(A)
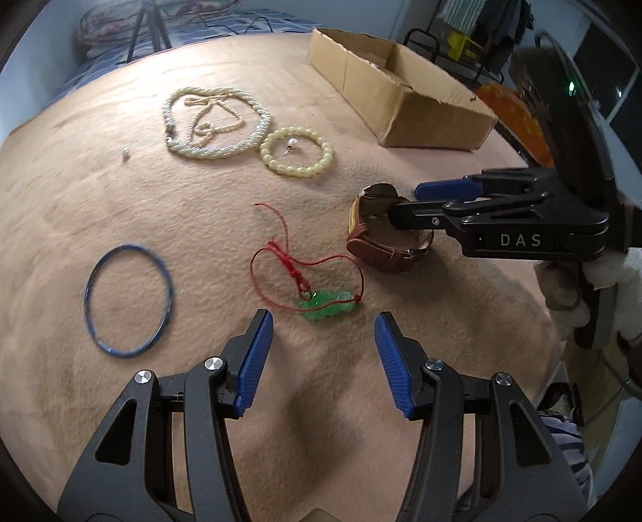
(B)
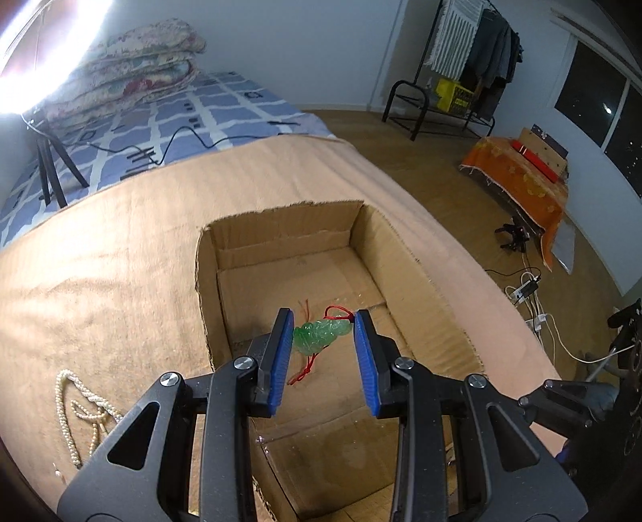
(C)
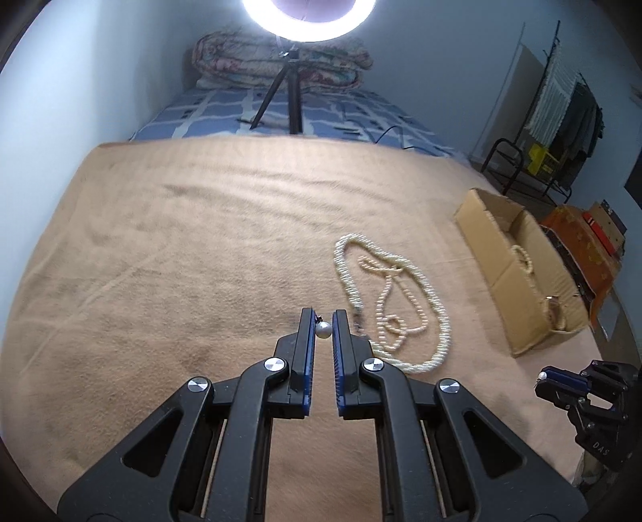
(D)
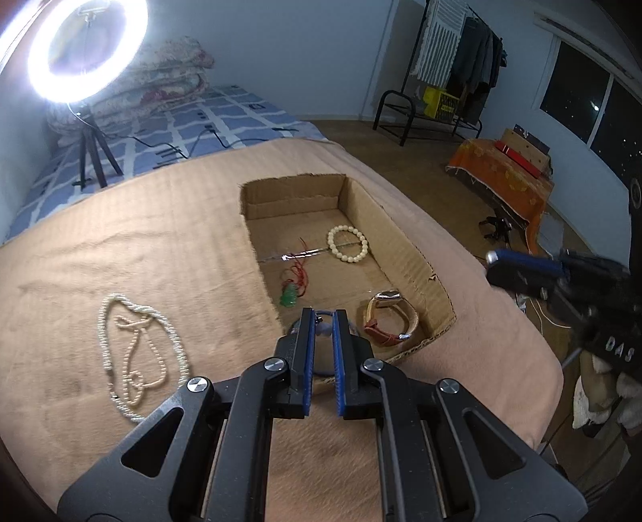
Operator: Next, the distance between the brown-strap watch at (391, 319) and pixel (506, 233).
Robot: The distance is about 45.3 inches.
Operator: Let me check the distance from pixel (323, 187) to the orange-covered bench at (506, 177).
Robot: About 56.4 inches apart.
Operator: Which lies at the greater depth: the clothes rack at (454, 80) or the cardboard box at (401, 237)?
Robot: The clothes rack is deeper.
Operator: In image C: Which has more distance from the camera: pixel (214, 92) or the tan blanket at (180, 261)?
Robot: The more distant is pixel (214, 92).
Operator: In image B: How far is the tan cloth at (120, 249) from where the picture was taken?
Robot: The camera is 8.8 inches from the tan cloth at (120, 249).
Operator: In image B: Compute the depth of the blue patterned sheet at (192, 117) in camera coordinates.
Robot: Close to 20.6 inches.
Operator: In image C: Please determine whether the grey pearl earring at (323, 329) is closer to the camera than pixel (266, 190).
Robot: yes
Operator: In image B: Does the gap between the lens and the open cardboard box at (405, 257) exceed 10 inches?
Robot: no
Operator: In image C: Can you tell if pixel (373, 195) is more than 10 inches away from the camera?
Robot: yes
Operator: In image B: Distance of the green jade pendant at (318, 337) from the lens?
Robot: About 5.0 inches from the camera.
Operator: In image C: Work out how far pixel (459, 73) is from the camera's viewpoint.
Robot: It's roughly 49.6 inches from the lens.
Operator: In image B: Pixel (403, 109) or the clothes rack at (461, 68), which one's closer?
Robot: That's the clothes rack at (461, 68).
